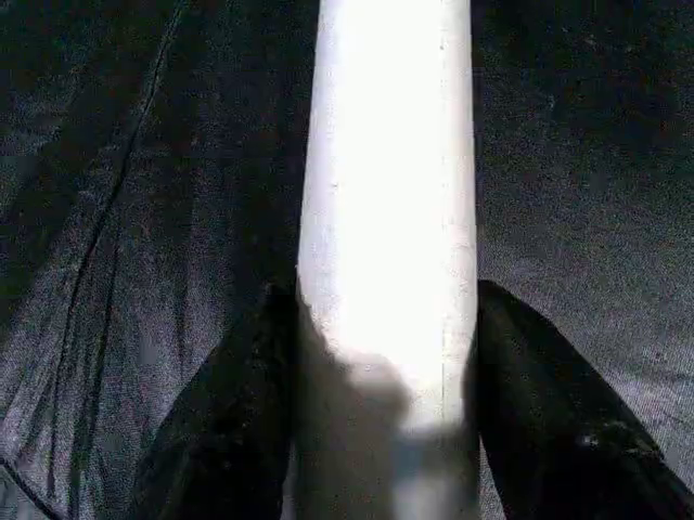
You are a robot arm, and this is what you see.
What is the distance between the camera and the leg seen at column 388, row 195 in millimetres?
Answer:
84 millimeters
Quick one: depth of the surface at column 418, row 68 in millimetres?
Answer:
89 millimeters
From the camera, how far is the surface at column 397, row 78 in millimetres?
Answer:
89 millimeters
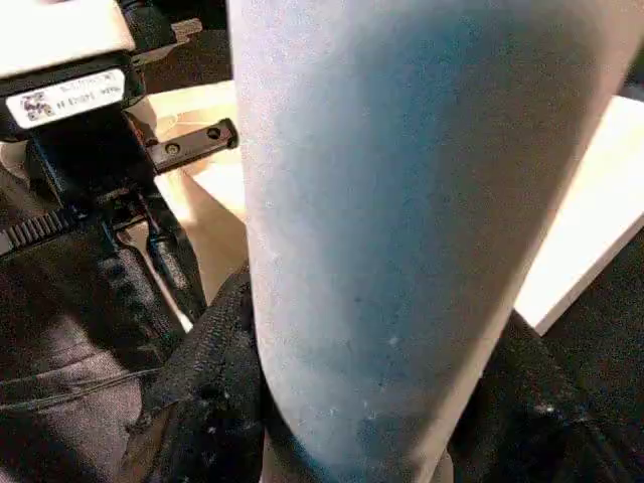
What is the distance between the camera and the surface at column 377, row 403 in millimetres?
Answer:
63 millimeters
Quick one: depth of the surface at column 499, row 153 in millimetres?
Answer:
41 millimeters
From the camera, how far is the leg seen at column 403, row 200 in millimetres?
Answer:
44 millimeters
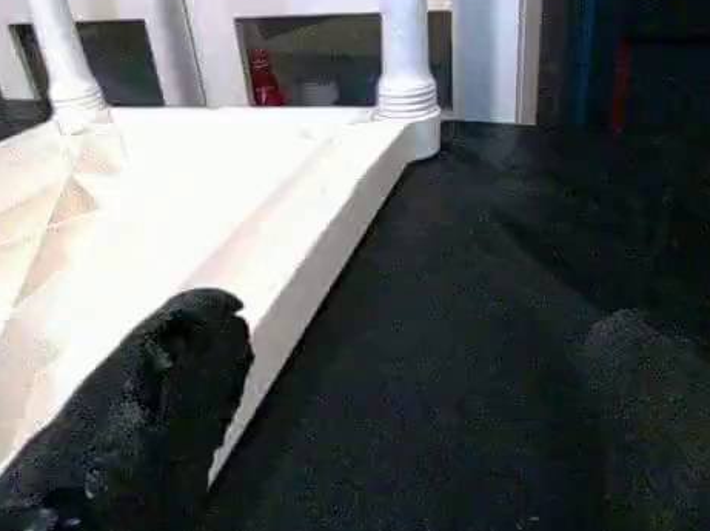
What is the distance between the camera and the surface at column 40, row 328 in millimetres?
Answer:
305 millimeters
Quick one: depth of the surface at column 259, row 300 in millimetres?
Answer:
285 millimeters
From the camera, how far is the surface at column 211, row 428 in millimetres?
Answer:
76 millimeters
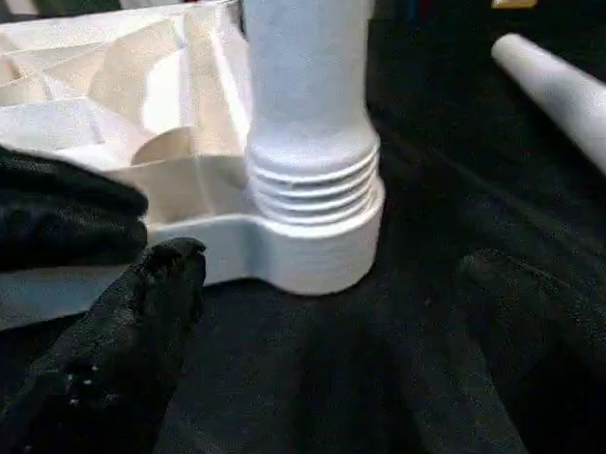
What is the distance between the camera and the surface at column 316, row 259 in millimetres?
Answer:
155 millimeters
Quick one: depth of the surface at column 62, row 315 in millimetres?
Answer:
161 millimeters
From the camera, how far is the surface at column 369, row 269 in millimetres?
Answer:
179 millimeters
